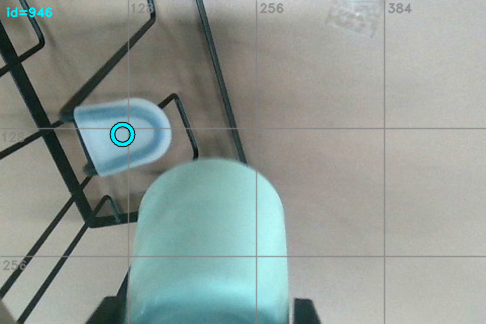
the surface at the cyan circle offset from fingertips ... left: 0.8 inches; up: 3.0 inches; back: 1.8 inches
